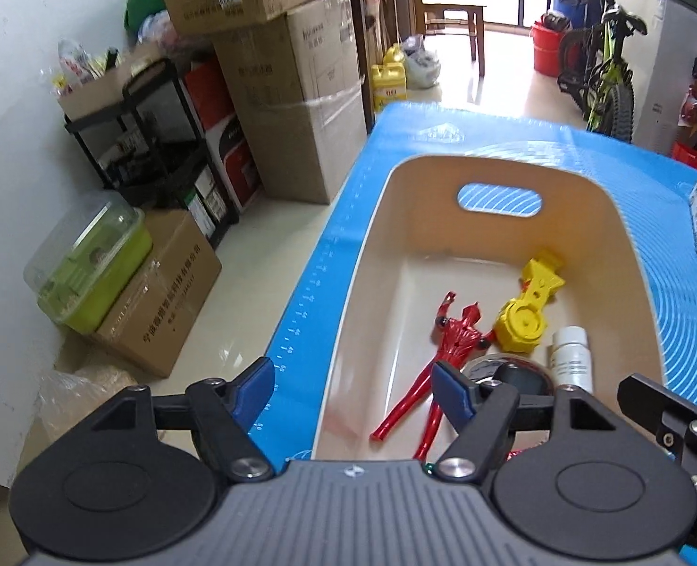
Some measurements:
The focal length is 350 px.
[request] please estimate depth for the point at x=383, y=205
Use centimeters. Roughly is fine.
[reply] 25 centimeters.
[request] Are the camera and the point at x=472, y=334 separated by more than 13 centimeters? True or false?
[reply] True.
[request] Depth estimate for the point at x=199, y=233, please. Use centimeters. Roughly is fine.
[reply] 87 centimeters.
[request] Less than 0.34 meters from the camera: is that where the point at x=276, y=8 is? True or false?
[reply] False.
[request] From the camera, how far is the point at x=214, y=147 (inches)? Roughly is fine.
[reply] 36 inches.
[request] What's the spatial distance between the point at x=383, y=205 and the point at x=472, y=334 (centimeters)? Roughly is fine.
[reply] 12 centimeters.
